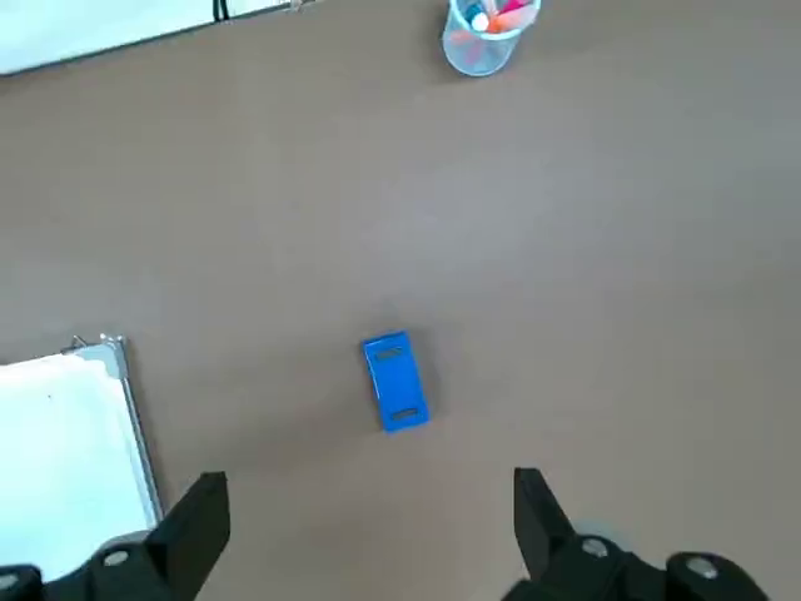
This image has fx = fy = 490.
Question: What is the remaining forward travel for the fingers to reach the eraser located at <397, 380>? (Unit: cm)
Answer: 39.4 centimetres

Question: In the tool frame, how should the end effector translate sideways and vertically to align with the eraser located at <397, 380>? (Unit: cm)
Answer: right: 0.2 centimetres and down: 8.0 centimetres

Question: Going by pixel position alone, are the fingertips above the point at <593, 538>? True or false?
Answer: true

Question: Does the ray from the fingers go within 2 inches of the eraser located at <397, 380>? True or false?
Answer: false

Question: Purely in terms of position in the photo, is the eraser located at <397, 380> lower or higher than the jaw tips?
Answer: higher

